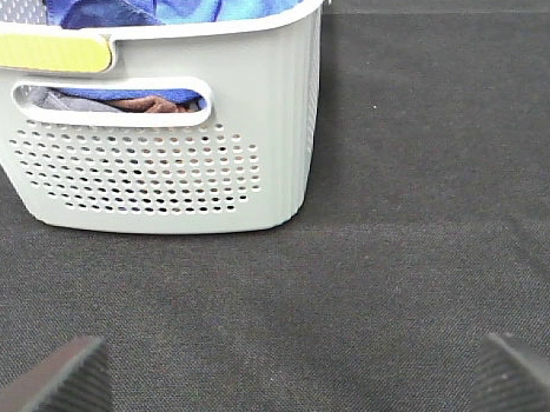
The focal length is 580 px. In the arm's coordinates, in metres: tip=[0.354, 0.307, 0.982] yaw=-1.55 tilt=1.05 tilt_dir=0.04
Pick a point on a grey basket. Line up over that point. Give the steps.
Grey basket: pixel (154, 168)
Going straight down, the gripper lands: below the image
Offset right in the image ≈ -0.097 m
Offset up in the image ≈ 0.236 m
Image right, in the arm's axes = (cos(yaw), sin(yaw)) = (cos(-1.55), sin(-1.55)) = (0.021, -1.000)
Image up, in the arm's axes = (-sin(yaw), cos(yaw)) = (1.000, 0.021)
Move = offset right · image right + offset up · image up = -0.097 · (0.021, -1.000) + 0.236 · (1.000, 0.021) = (0.234, 0.102) m
Target = tip + move = (0.354, 0.307) + (0.234, 0.102) = (0.588, 0.409) m
Distance to move = √(0.234² + 0.102²) = 0.255 m
Lined up before the move (within 0.02 m)? 0.255 ≥ 0.02, so no
